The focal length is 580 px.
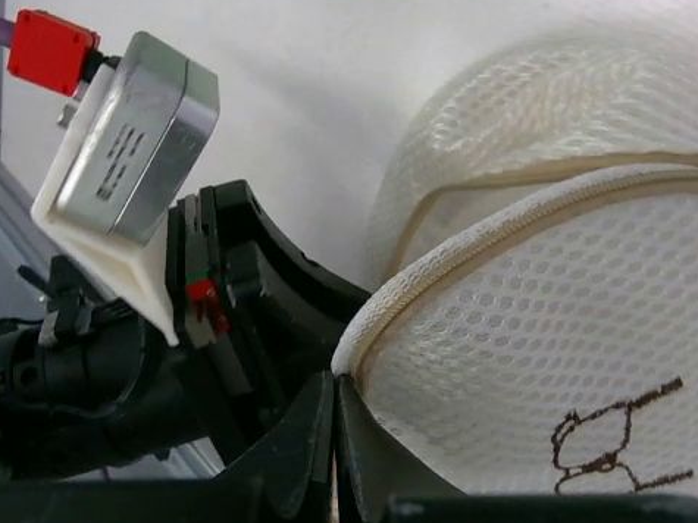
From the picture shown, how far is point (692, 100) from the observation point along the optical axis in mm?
185

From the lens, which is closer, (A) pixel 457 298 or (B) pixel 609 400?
(A) pixel 457 298

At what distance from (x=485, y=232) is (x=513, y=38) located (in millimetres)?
114

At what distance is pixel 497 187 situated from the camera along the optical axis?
0.224 metres

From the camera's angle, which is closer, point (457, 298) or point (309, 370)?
point (457, 298)

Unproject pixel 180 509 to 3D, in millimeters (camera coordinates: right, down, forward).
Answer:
(-10, 14, 32)

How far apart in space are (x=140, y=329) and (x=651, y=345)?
6.16 inches

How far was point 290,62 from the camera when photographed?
0.300 metres

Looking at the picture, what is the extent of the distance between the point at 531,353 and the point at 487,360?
0.044ft

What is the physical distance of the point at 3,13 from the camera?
1.731 feet

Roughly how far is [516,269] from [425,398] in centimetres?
4.2

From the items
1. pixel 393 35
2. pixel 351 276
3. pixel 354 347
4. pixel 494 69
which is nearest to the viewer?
pixel 354 347

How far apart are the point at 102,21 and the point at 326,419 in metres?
0.394

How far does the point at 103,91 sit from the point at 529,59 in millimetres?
156

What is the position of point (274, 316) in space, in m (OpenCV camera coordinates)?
(-0.022, 0.016, 0.170)

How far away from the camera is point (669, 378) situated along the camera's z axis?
0.566ft

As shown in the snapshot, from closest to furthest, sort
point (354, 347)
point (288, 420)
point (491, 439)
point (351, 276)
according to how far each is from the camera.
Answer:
point (288, 420) → point (354, 347) → point (491, 439) → point (351, 276)

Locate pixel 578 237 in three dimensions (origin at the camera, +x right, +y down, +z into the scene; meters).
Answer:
(0.061, -0.006, 0.156)

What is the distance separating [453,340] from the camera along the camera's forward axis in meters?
0.153

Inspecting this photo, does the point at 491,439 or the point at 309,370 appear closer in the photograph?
the point at 491,439

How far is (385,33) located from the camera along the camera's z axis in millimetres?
261

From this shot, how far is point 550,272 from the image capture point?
156 millimetres

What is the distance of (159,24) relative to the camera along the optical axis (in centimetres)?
36.4
